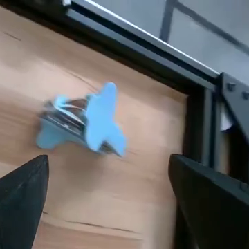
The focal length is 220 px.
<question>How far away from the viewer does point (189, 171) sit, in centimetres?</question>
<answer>9.3 centimetres.</answer>
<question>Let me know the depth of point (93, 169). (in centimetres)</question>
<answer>14.8 centimetres.</answer>
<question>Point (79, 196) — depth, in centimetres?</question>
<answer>13.9 centimetres.</answer>
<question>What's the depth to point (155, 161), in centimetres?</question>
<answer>17.6 centimetres.</answer>
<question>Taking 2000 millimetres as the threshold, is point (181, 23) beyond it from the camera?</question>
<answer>No.</answer>
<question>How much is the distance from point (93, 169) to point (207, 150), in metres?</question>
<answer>0.088 metres.</answer>
